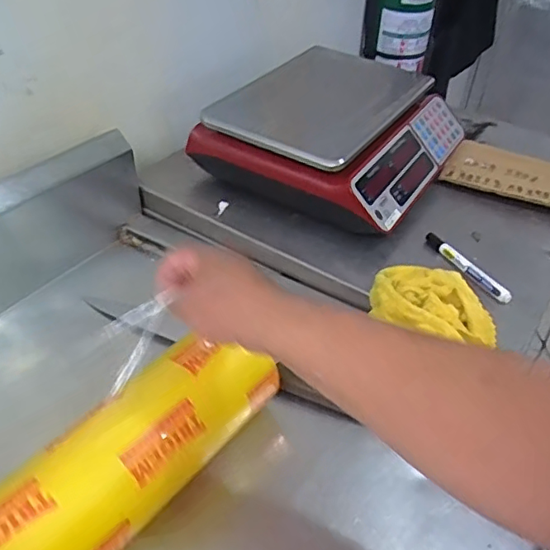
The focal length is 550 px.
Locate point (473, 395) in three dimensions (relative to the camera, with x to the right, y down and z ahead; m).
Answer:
(0.121, 0.073, 0.337)

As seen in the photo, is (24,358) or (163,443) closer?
(163,443)

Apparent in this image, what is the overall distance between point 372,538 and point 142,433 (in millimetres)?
230

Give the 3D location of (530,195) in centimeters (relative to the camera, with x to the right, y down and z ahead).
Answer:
(38.4, -12.0, 83.0)

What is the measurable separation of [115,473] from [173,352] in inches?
4.83

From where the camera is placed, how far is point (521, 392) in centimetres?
31.9

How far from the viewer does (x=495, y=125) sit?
1002mm

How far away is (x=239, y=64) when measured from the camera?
38.14 inches

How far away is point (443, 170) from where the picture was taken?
0.877 meters

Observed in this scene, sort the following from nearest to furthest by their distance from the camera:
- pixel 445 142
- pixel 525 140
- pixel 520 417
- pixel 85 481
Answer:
pixel 520 417 < pixel 85 481 < pixel 445 142 < pixel 525 140

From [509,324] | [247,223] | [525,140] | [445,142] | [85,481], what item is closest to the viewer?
[85,481]

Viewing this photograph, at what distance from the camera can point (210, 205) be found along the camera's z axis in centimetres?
78.9

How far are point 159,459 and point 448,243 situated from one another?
474 millimetres

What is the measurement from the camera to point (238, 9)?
3.031 ft

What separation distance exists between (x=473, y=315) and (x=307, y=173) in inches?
10.79

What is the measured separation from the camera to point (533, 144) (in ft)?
3.282

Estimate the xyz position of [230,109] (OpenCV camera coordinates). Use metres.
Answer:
(-0.061, -0.229, 0.765)

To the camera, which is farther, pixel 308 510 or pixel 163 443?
pixel 308 510

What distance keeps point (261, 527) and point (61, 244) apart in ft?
1.558

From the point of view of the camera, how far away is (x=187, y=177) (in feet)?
2.805

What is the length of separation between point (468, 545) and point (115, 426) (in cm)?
32.5

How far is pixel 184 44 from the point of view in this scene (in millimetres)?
885

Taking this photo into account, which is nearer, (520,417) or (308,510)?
(520,417)
